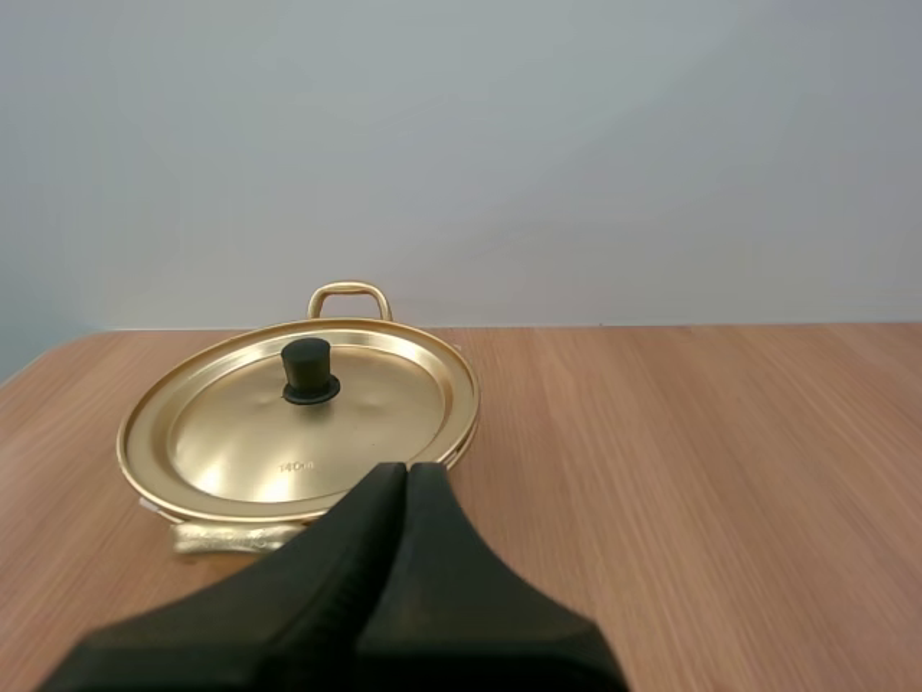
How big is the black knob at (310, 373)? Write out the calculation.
Actual size ~ 3.1 cm
Edge pixels: (309, 337), (311, 404)
Apparent size = sqrt((311 - 309)**2 + (404 - 337)**2) = 67 px
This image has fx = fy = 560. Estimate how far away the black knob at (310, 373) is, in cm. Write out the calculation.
Depth = focal length * actual size / apparent size = 560 * 3.1 / 67 = 25.9 cm
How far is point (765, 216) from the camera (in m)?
0.46
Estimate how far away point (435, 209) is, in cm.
45.3
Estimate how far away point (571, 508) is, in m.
0.31
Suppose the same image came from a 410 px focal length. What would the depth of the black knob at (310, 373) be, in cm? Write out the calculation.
Depth = focal length * actual size / apparent size = 410 * 3.1 / 67 = 19.0 cm
